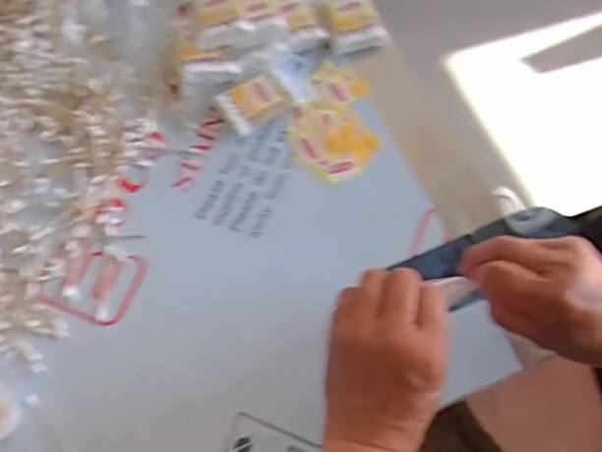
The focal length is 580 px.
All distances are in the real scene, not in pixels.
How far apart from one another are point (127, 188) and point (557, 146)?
1.236 m

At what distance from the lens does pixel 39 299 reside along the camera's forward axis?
1.746 feet

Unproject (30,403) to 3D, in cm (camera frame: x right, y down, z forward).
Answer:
(-23.1, 15.1, 49.3)

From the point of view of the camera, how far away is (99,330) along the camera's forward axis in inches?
20.52

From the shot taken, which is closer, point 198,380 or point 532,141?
point 198,380

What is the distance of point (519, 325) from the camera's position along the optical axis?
0.383 m

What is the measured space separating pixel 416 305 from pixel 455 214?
208 mm

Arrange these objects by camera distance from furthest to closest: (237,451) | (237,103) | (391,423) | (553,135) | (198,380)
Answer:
(553,135)
(237,103)
(198,380)
(237,451)
(391,423)

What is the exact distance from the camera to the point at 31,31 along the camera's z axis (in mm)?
612

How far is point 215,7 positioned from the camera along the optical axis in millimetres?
596

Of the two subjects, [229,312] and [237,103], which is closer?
[229,312]

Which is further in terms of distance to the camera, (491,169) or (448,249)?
(491,169)

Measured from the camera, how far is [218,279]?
0.537 metres

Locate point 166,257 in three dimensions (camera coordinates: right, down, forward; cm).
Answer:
(-12.6, 3.0, 54.1)

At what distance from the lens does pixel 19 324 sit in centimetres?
52.3

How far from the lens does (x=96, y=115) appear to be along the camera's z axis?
0.593 m

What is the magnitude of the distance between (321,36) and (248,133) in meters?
0.134

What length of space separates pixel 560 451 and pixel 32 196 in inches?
30.38

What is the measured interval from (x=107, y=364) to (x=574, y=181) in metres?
1.420

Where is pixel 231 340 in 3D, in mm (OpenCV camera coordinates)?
(-64, 105, 530)

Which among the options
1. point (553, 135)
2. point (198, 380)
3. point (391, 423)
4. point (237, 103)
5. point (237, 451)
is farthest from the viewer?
point (553, 135)

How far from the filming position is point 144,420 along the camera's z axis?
1.651ft

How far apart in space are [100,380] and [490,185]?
832 millimetres
